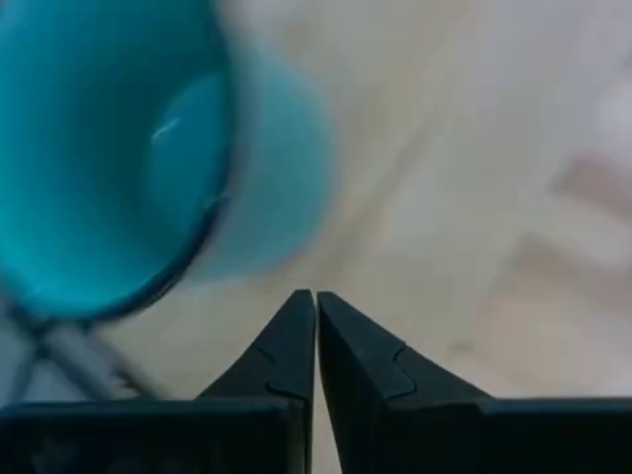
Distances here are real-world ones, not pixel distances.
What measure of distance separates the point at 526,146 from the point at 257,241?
0.11 meters

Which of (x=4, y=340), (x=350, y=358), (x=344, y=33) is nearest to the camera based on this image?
(x=350, y=358)

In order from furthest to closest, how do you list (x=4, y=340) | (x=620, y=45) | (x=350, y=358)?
(x=4, y=340), (x=620, y=45), (x=350, y=358)

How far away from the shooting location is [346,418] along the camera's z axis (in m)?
0.08

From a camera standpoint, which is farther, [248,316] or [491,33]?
[248,316]

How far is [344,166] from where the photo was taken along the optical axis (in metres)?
0.18

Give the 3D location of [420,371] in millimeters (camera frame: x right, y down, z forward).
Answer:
(16, 21, 68)

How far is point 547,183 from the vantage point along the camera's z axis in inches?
6.18

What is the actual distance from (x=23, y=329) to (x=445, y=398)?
0.54 meters

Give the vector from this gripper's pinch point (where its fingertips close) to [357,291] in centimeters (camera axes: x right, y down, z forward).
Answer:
(1.5, 0.4, 7.1)

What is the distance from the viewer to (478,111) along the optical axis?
16.5 centimetres

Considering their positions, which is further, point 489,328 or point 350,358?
point 489,328

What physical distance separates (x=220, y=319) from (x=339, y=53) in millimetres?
132

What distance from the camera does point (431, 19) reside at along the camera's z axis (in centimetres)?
17.0

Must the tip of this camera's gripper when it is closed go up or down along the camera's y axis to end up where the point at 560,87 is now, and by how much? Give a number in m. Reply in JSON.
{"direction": "up", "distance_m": 0.071}

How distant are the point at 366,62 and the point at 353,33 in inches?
0.55

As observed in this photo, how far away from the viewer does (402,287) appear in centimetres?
17.3

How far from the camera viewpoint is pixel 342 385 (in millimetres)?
83

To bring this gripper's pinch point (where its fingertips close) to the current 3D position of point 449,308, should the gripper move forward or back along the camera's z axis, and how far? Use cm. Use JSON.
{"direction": "forward", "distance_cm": 5.9}

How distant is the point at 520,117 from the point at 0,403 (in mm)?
589

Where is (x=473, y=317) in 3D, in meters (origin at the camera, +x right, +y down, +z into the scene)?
(0.059, 0.031, 0.167)

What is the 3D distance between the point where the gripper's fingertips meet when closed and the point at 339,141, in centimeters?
9.5

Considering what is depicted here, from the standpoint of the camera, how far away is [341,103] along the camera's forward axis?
183mm

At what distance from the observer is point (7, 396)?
46.5cm

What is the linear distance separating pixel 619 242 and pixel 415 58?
0.337 ft

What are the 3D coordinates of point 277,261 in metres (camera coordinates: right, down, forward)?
(-0.018, 0.011, 0.193)

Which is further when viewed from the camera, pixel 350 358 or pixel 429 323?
pixel 429 323
